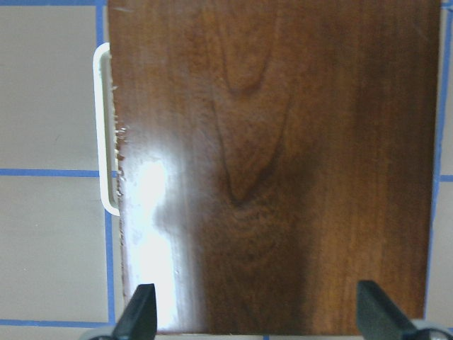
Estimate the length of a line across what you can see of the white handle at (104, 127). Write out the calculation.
Real size ≈ 16.0 cm
Opposite edges: (100, 46), (110, 212)
Size in pixels = √((110 - 100)² + (212 - 46)²) = 166 px
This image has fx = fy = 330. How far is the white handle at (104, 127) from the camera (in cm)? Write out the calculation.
Distance from the camera = focal length · real size / size in pixels = 330 · 16.0 / 166 = 31.8 cm
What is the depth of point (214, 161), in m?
0.262
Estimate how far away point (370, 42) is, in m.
0.249
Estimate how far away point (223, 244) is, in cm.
27.0
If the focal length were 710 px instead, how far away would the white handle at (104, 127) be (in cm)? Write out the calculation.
Distance from the camera = focal length · real size / size in pixels = 710 · 16.0 / 166 = 68.4 cm
